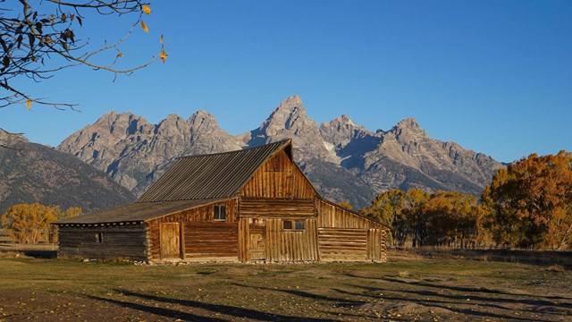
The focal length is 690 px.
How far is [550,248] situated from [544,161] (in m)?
9.53

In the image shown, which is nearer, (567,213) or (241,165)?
(241,165)

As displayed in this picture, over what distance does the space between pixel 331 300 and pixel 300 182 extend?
87.6 feet

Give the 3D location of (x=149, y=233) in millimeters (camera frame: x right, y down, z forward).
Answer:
(-8249, 4409, 42062)

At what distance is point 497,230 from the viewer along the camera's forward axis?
79.8 meters

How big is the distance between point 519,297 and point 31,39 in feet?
69.4

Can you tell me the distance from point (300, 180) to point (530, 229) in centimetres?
3538

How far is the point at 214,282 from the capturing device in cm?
2958

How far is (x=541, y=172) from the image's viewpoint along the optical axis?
72.1m

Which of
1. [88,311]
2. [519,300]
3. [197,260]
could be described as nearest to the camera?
[88,311]

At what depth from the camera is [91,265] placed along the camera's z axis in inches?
1608

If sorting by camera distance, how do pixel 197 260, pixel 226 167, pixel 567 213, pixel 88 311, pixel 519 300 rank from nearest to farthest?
pixel 88 311 < pixel 519 300 < pixel 197 260 < pixel 226 167 < pixel 567 213

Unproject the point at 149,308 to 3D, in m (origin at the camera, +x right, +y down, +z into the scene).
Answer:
(-3.91, 4.21, 19.92)

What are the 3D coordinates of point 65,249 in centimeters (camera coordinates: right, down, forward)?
(-1526, 616, 4812)

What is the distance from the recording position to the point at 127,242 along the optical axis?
43500 mm

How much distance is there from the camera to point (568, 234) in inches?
2965

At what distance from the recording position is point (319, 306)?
21.4 metres

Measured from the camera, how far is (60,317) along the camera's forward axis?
17.8 metres

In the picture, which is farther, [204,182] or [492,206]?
[492,206]

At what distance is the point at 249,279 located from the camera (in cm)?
3136

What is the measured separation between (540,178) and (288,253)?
35.5 meters

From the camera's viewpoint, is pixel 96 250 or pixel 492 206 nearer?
pixel 96 250

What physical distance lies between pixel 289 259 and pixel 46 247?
37.7 meters
